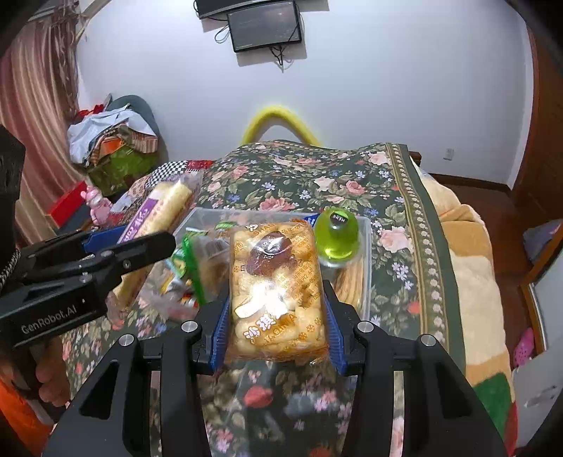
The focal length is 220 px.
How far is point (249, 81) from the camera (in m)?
1.094
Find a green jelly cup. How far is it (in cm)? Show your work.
Position in the image: (336, 234)
Edges: (333, 206), (340, 267)
Size in pixels = √((340 - 333)² + (267 - 206)²) = 61 px
Actual size ≈ 5.9 cm
Distance from the camera = focal length · actual size / size in pixels = 220 · 5.9 / 61 = 21.3 cm
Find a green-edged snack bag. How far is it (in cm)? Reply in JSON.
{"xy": [197, 264], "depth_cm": 19.6}
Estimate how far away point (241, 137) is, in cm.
137.8
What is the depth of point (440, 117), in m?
0.983
